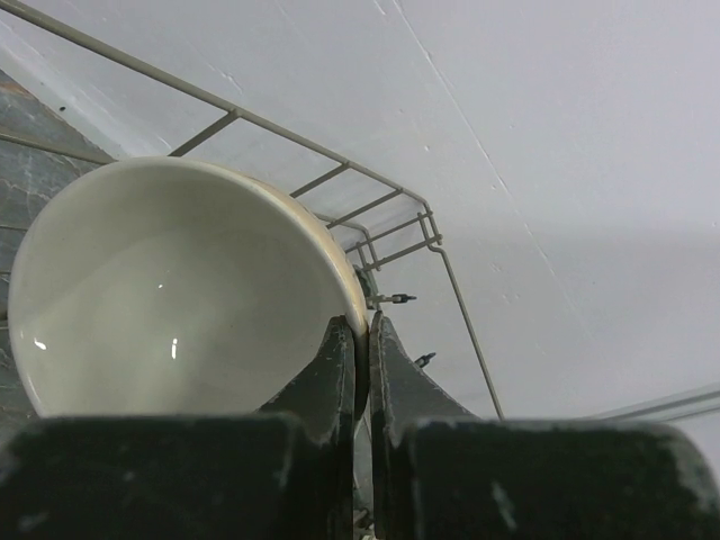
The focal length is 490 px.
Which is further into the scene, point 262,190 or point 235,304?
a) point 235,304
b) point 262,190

a)

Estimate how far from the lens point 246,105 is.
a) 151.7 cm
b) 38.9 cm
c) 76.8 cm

b)

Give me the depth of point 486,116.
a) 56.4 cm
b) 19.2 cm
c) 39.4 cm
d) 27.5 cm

c)

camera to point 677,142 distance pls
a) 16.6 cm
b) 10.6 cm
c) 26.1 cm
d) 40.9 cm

d)

